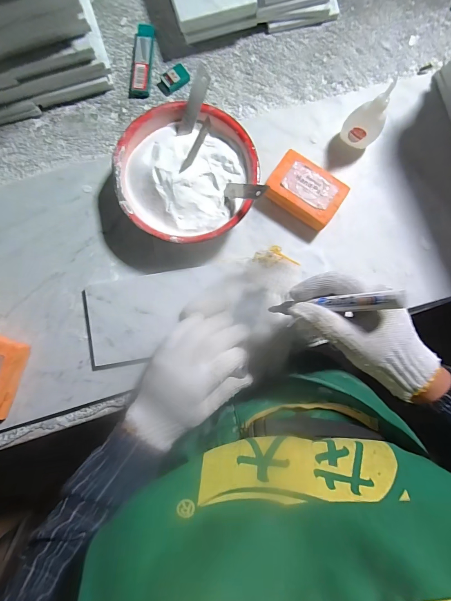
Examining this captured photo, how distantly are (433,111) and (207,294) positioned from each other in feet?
1.307

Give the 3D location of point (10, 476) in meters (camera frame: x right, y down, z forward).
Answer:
(-0.804, 0.658, 1.171)

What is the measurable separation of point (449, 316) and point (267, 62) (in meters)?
1.264

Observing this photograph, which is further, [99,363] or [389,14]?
[389,14]

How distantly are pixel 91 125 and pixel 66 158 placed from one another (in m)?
0.057

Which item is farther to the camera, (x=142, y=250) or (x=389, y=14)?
(x=389, y=14)

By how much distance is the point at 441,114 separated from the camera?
1.407ft

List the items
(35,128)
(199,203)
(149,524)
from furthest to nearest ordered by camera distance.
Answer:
(35,128) > (199,203) > (149,524)

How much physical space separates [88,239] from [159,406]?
0.231 metres

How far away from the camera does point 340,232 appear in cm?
41.3

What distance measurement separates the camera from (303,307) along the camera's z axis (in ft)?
0.943

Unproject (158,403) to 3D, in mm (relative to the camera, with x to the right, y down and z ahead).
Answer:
(-73, 112, 340)

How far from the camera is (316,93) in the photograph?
0.439 metres

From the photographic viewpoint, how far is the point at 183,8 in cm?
39.5

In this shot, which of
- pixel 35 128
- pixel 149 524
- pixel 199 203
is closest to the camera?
pixel 149 524

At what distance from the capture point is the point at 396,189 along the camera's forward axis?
41.8 cm

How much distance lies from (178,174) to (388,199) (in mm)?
276

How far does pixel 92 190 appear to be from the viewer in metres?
0.414

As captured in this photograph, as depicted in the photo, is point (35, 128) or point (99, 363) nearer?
point (99, 363)

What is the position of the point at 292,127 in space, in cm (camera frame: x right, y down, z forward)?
(9.0, -23.4, 42.3)

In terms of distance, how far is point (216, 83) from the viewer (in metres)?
0.436

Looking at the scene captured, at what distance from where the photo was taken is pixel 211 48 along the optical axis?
0.446m

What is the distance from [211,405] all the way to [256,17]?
0.509m
